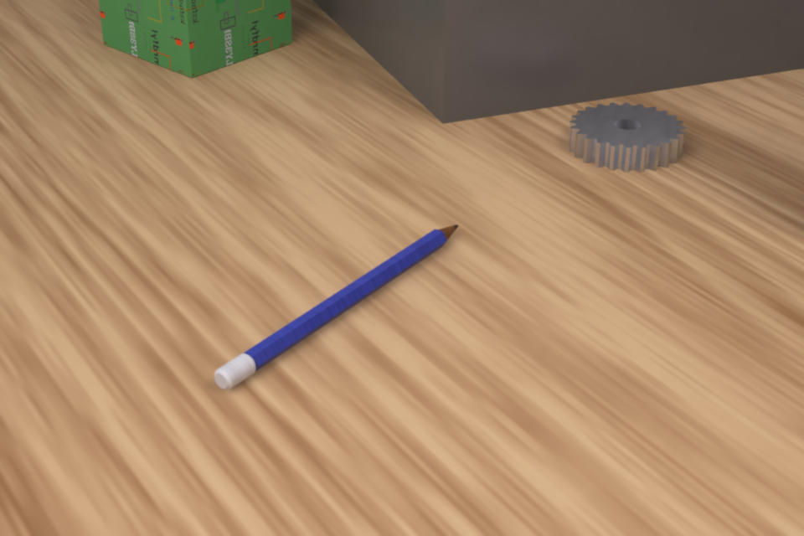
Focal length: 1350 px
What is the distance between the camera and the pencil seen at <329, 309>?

Estimated at 0.463 m.

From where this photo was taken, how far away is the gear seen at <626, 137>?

That's 0.578 m.

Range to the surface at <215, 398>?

Estimated at 0.427 m.

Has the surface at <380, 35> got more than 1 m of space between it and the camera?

No.

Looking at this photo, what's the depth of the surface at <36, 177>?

The depth is 0.568 m.

